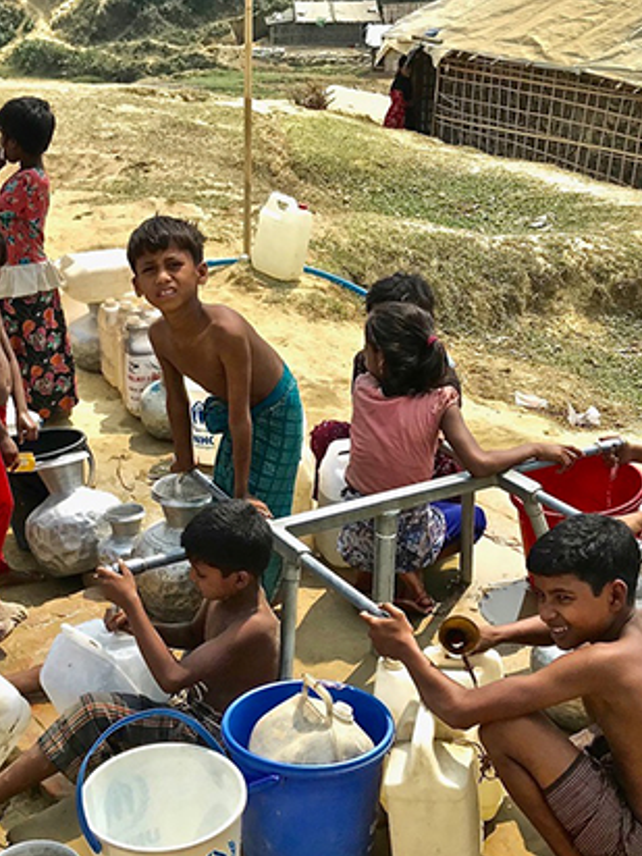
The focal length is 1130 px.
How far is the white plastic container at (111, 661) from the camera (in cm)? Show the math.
Endpoints: (41, 688), (161, 688)
Real size ≈ 32.4 cm
Apparent size = 161 - 41 = 120 px
Depth = focal length × real size / apparent size = 1130 × 32.4 / 120 = 305.1 cm
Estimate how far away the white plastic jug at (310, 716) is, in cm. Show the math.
Endpoints: (247, 744), (374, 744)
Real size ≈ 29.1 cm
Apparent size = 374 - 247 = 127 px
Depth = focal length × real size / apparent size = 1130 × 29.1 / 127 = 258.9 cm
